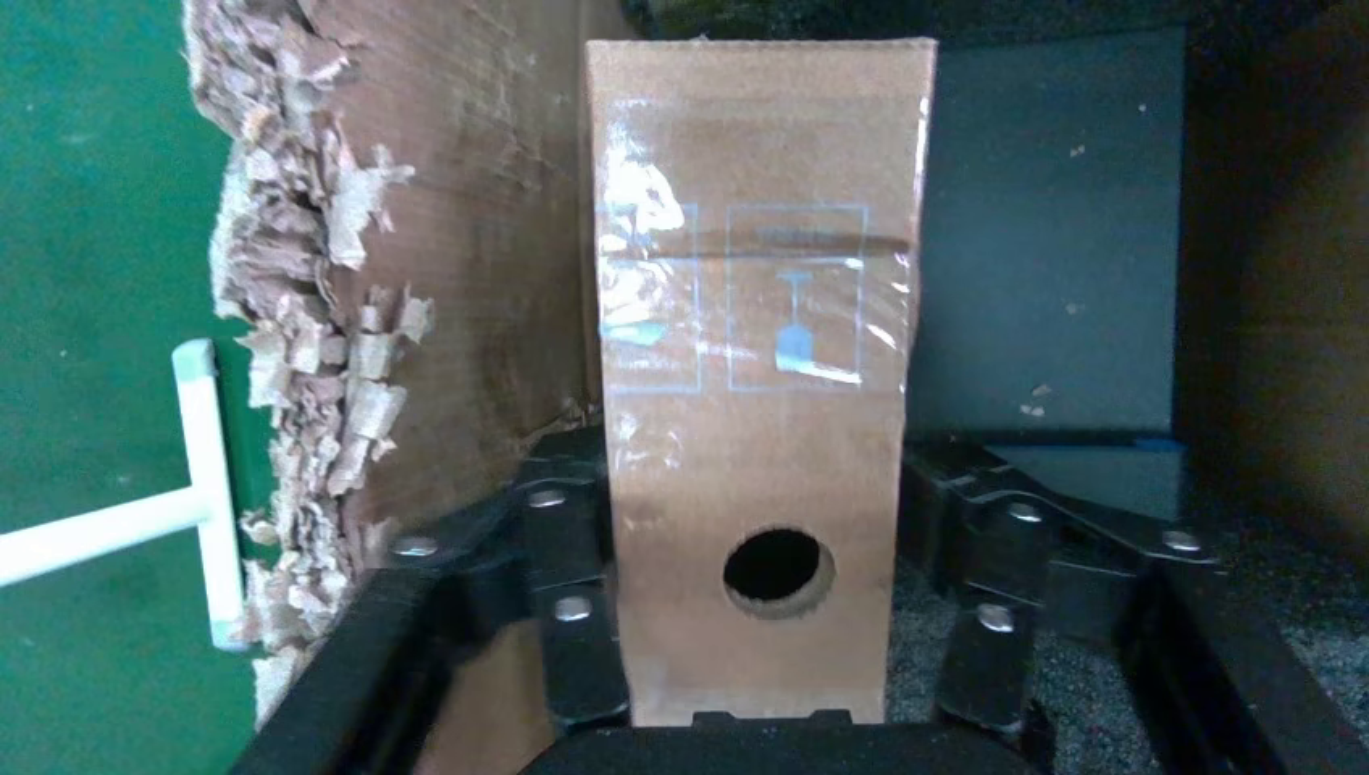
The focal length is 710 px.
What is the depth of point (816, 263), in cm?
11.8
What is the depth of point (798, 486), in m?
0.13
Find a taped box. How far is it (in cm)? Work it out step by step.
Location: (757, 136)
Edge pixels: (604, 383), (903, 382)
Size in the image = √((903 - 604)² + (383 - 382)²) = 299 px
True size ≈ 5.2 cm
Distance = focal length × true size / size in the image = 710 × 5.2 / 299 = 12.3 cm
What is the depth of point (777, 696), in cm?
13.7
